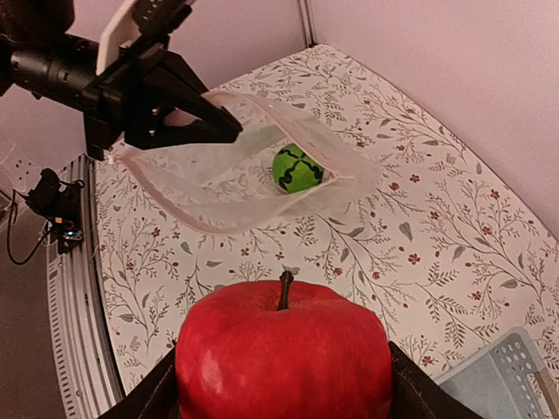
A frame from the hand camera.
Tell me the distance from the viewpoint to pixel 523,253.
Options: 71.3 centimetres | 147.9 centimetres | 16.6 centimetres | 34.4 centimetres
34.4 centimetres
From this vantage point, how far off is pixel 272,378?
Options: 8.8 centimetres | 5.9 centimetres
5.9 centimetres
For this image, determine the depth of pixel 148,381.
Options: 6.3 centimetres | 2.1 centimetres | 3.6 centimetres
6.3 centimetres
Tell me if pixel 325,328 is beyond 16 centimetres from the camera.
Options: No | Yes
No
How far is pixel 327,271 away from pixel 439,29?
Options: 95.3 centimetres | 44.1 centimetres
44.1 centimetres
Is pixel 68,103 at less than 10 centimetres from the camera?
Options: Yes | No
No
